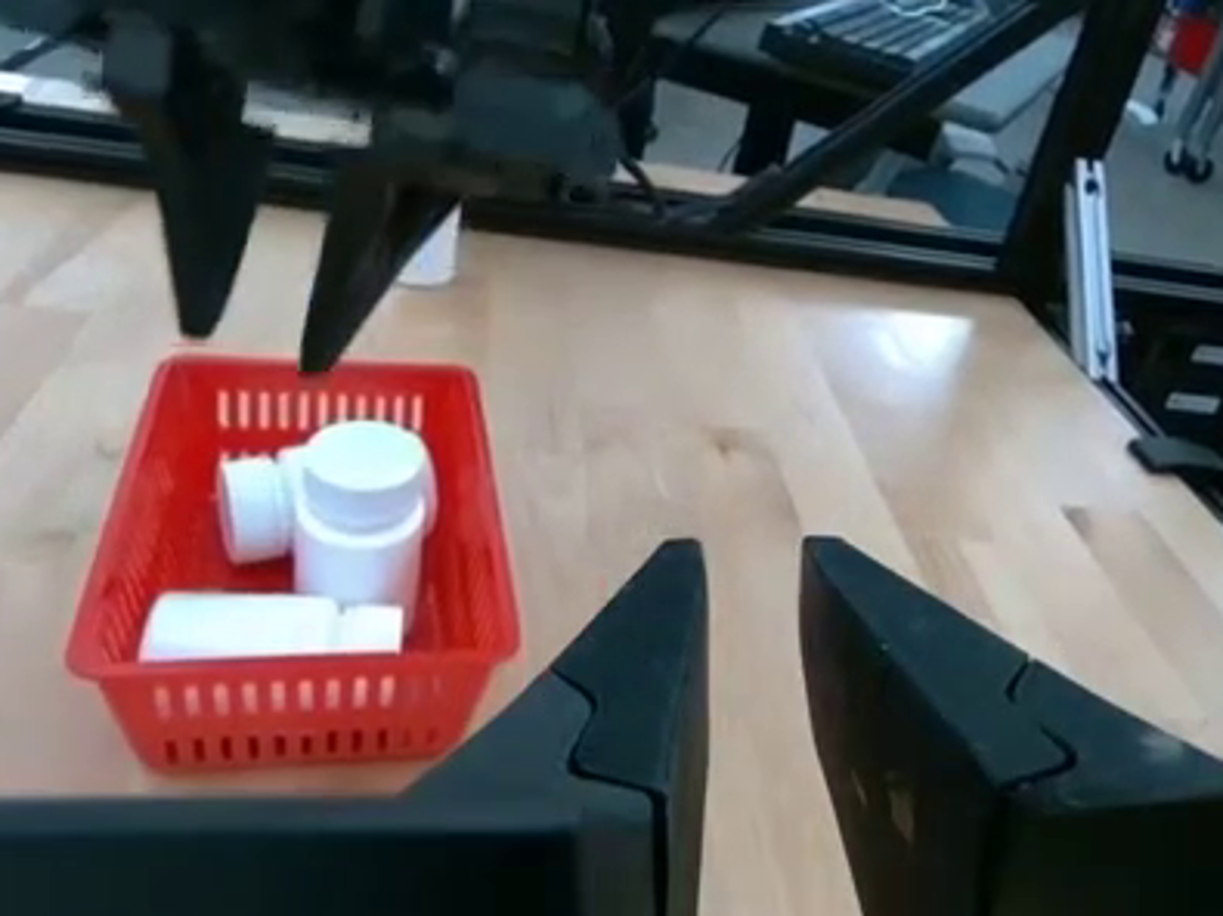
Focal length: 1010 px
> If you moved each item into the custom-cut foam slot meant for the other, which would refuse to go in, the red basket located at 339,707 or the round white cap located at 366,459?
the red basket
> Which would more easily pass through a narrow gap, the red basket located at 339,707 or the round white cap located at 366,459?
the round white cap
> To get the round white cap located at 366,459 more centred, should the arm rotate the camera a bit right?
no
